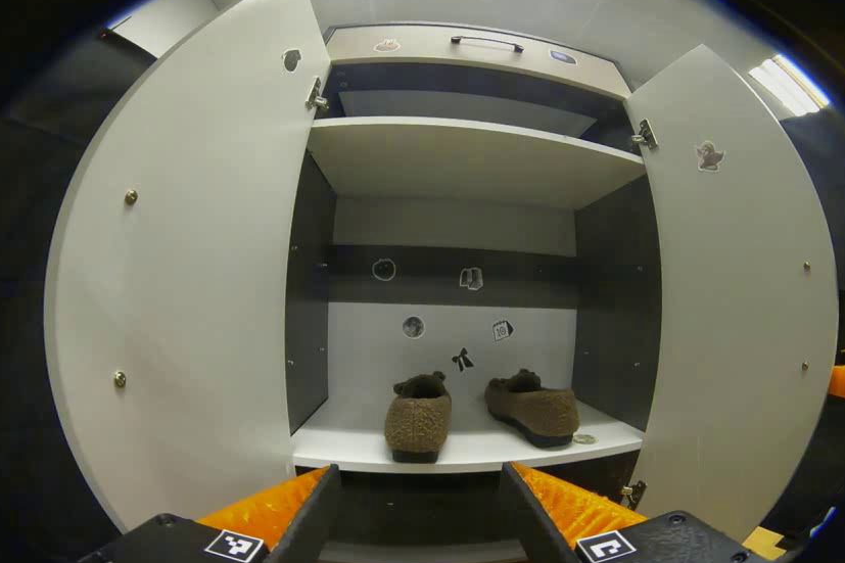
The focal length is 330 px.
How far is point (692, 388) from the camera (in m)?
0.289
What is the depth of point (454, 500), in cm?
53.0
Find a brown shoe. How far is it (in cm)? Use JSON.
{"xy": [419, 412], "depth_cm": 34.0}
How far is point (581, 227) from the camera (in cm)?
58.0
